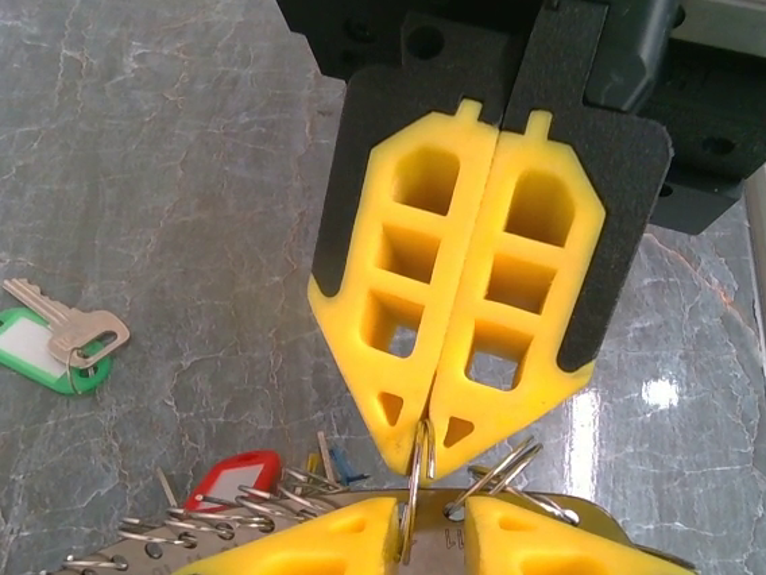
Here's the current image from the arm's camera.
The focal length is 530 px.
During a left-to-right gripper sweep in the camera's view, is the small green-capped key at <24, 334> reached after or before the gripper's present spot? before
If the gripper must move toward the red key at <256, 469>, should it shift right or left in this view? left
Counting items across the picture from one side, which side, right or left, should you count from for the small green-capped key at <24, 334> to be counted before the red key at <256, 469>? left
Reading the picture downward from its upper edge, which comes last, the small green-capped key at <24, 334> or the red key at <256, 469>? the red key
